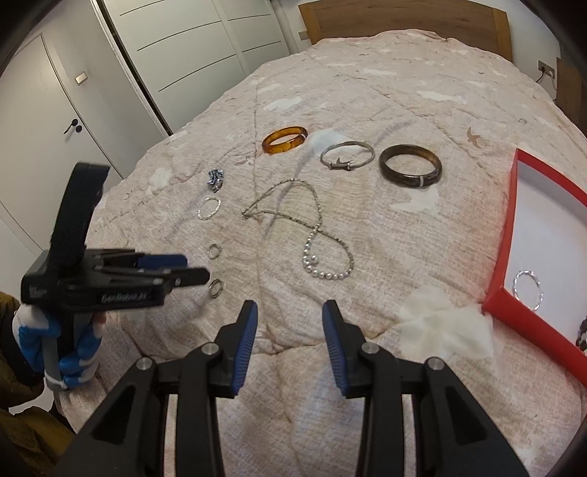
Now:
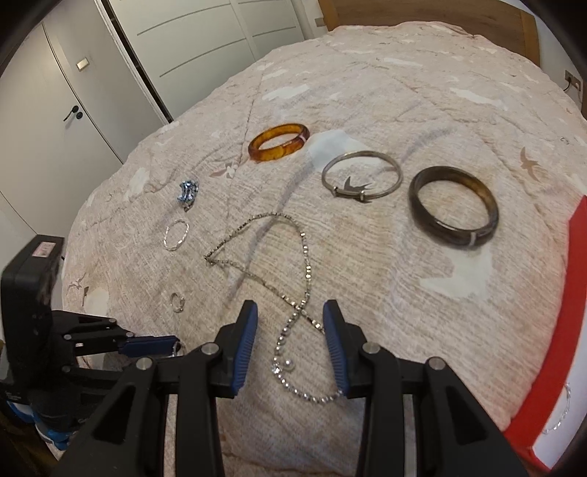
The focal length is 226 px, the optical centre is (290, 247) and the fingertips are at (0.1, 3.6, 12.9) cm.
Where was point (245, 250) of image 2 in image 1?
[275, 201]
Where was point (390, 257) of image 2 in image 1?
[369, 193]
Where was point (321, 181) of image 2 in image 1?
[320, 161]
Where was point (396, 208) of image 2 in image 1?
[371, 170]
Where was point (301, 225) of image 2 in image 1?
[311, 184]
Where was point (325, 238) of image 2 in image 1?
[328, 190]
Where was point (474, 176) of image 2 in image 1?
[425, 149]
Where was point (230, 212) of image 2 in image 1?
[258, 184]
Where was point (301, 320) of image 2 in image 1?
[318, 235]
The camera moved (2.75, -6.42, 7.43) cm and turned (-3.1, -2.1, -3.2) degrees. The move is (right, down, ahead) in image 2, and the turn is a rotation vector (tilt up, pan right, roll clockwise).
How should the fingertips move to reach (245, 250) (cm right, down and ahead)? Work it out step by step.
Same point in image 1: (275, 201)
Lens distortion: small
With the camera's turn undone = (275, 201) rotated by (3.1, 2.1, 3.2) degrees = (286, 188)
Disparity in y = 188 - 250 = -62 px
Pixels from centre = 188 - 247 = -59 px
Depth = (focal length * move down - pixels from centre * move ahead) / disparity = (226 * (-6.42) - (-59) * 7.43) / (-62) = (-1450.92 - (-438.37)) / (-62) = -1012.55 / (-62) = 16.3 cm
Right of the camera = (x - centre x) * depth / focal length = (245 - 290) * 16.3 / 226 = -3.2 cm
Down from the camera = (y - centre y) * depth / focal length = (250 - 247) * 16.3 / 226 = 0.2 cm
From the fingertips = (right, down, depth) - fingertips = (-3.2, 0.2, 16.3) - (0.1, 3.6, 12.9) = (-3.3, -3.4, 3.4) cm
Is that point where the fingertips would close? no
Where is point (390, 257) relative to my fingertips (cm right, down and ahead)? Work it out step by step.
Same point in image 1: (369, 193)
Lens distortion: too large to triangulate
Depth ≈ 12.9 cm
Right of the camera ≈ 6.1 cm
Down from the camera ≈ 0.6 cm
From the fingertips = (right, down, depth) - fingertips = (6.1, 0.6, 12.9) - (0.1, 3.6, 12.9) = (6.0, -3.0, 0.0) cm
Is that point where the fingertips would close? no
